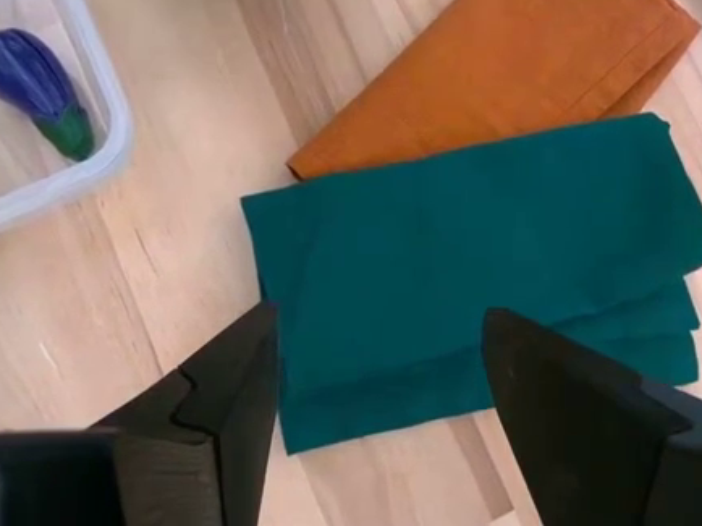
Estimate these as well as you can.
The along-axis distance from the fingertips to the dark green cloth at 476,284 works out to 14.9 cm.
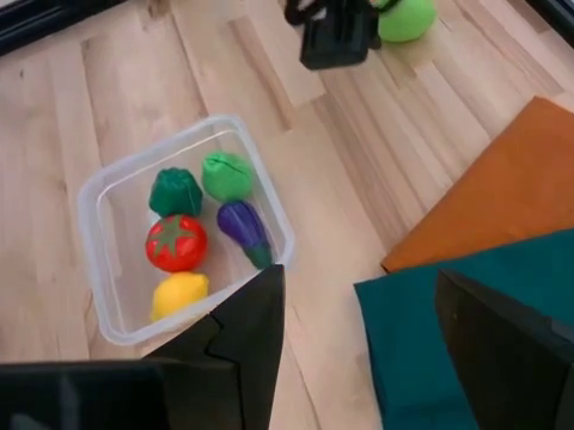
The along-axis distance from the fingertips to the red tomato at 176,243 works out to 21.5 cm.
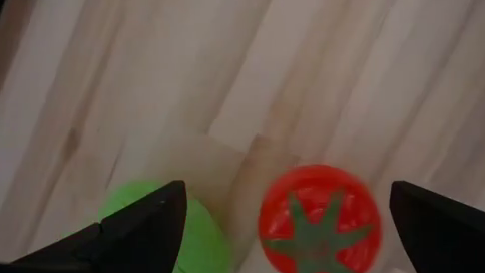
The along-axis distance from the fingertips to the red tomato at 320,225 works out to 1.1 cm.
